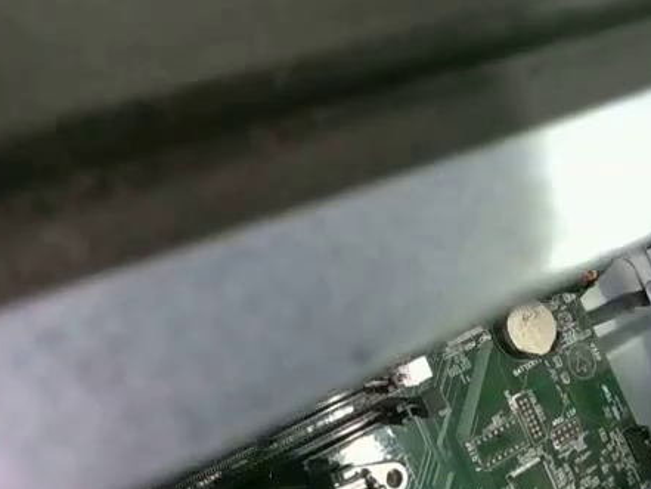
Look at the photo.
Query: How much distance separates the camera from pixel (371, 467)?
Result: It's roughly 0.174m from the lens.
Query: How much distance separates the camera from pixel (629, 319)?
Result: It's roughly 0.249m from the lens.
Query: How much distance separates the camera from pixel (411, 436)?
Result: It's roughly 0.182m from the lens.
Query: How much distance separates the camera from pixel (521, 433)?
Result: It's roughly 0.199m from the lens.
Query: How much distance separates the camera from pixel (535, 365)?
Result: It's roughly 0.207m from the lens.
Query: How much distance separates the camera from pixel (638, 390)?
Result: It's roughly 0.240m from the lens.
